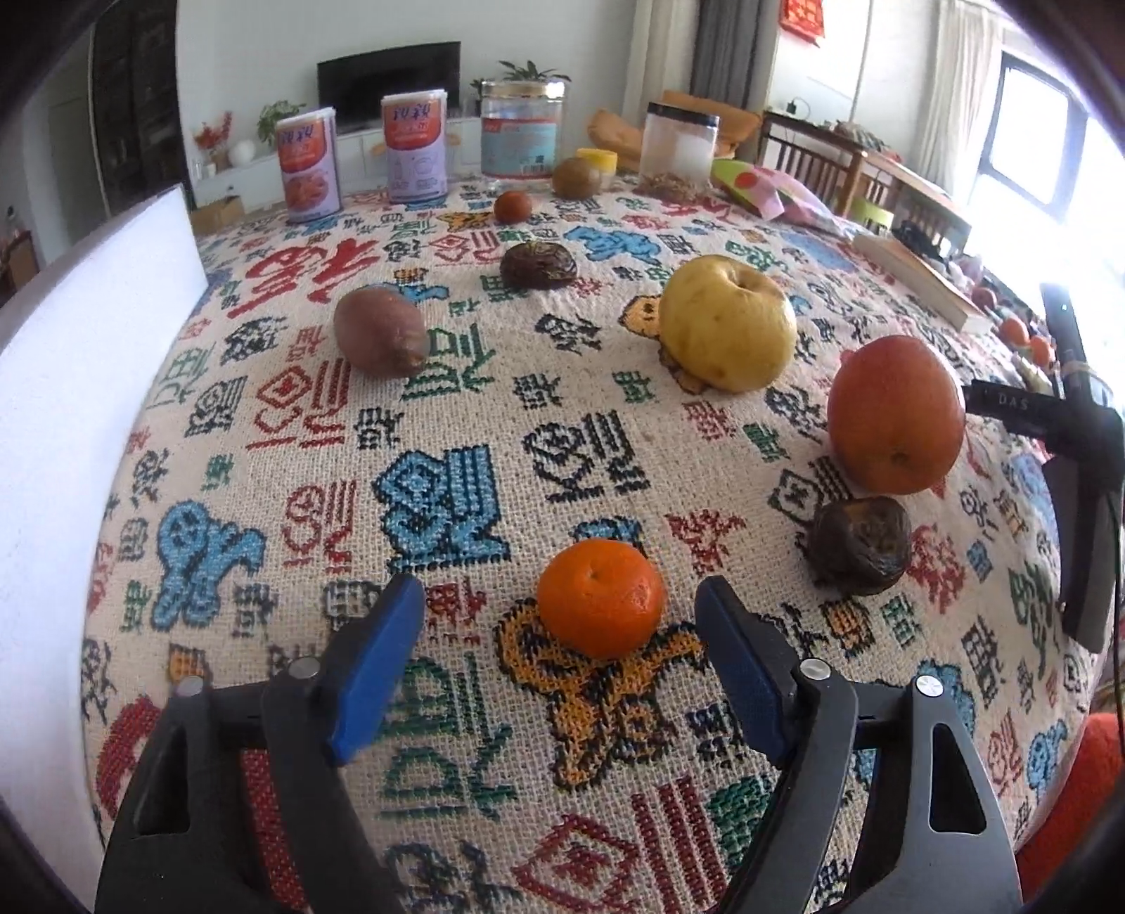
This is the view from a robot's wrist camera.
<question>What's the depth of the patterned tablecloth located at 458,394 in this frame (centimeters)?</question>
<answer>18.0</answer>
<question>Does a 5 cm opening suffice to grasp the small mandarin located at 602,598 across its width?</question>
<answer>Yes.</answer>
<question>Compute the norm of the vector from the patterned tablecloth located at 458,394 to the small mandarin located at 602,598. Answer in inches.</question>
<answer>4.4</answer>
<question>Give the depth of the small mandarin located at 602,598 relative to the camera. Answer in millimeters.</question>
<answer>103</answer>
